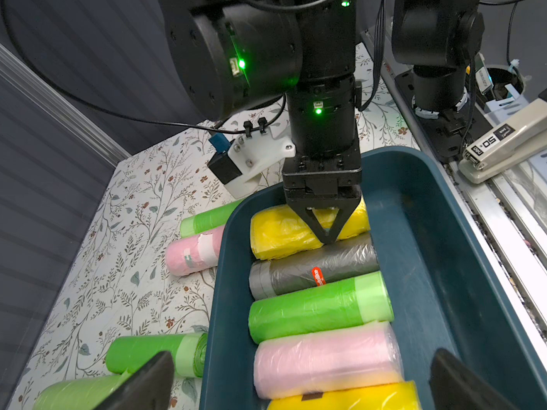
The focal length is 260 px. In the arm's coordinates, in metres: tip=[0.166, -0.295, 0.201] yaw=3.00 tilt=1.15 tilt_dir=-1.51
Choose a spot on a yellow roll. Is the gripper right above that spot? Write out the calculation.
Yellow roll: at (282, 233)
Spot straight below the gripper: (375, 392)
Offset right in the picture ≈ -0.074 m
Offset up in the picture ≈ 0.141 m
Picture right, in the arm's axes = (cos(yaw), sin(yaw)) = (cos(3.00), sin(3.00)) = (-0.990, 0.141)
Picture up, in the arm's axes = (-sin(yaw), cos(yaw)) = (-0.141, -0.990)
Move = offset right × picture right + offset up × picture up = -0.074 × (-0.990, 0.141) + 0.141 × (-0.141, -0.990) = (0.053, -0.150) m
Goal = tip + move = (0.166, -0.295) + (0.053, -0.150) = (0.219, -0.445) m
Length of the move = √(0.053² + (-0.150)²) = 0.159 m
Lined up (within 0.02 m)? 0.159 ≥ 0.02, so no
